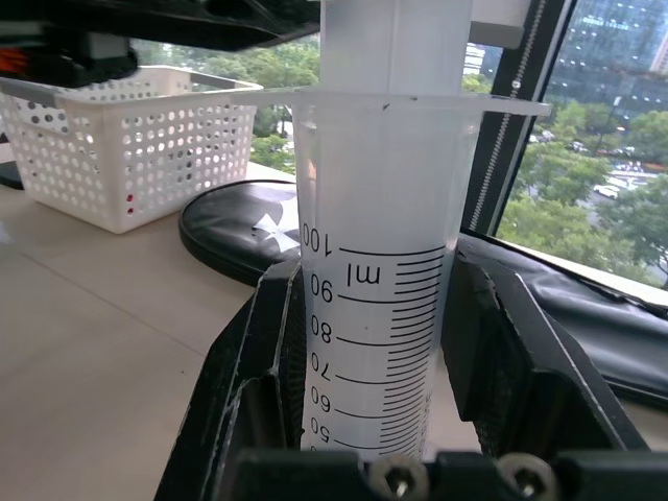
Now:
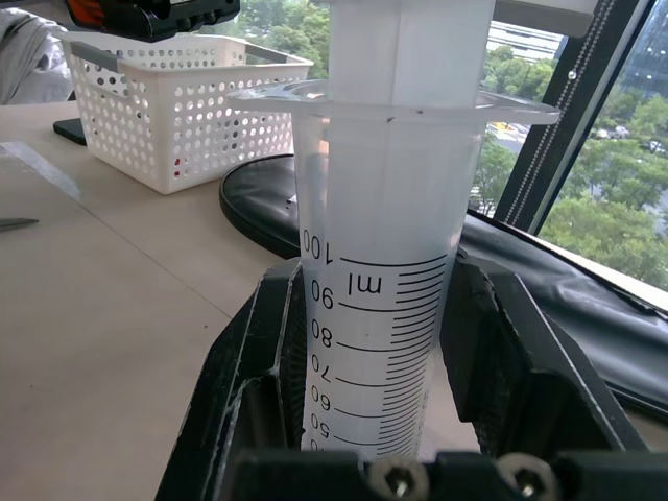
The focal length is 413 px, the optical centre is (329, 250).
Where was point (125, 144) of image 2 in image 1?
[70, 184]
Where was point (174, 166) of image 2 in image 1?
[127, 203]
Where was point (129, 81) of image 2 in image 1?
[70, 117]
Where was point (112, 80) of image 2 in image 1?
[48, 118]
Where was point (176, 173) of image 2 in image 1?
[130, 210]
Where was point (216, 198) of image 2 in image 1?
[176, 233]
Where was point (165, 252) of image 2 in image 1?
[128, 295]
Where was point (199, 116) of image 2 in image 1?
[150, 148]
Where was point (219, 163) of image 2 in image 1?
[175, 195]
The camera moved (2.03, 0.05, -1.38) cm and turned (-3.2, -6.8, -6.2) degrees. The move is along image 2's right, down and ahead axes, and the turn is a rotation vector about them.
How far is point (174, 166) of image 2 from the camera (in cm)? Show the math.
In image 1: (127, 203)
Lens distortion: small
With the camera's turn undone = (127, 203) rotated by (3.2, 6.8, 6.2) degrees = (190, 164)
Shift in x = 190 - 174 = 16 px
Pixels from centre = 190 - 329 = -139 px
Depth = (focal length × move right - pixels from centre × move ahead) / shift = (413 × 2.03 - (-139) × (-1.38)) / 16 = (838.39 - 191.82) / 16 = 646.57 / 16 = 40.4 cm
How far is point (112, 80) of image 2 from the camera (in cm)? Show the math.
In image 1: (48, 118)
Lens distortion: small
With the camera's turn undone = (48, 118) rotated by (3.2, 6.8, 6.2) degrees = (126, 76)
Shift in x = 126 - 112 = 14 px
Pixels from centre = 126 - 329 = -203 px
Depth = (focal length × move right - pixels from centre × move ahead) / shift = (413 × 2.03 - (-203) × (-1.38)) / 14 = (838.39 - 280.14) / 14 = 558.25 / 14 = 39.9 cm
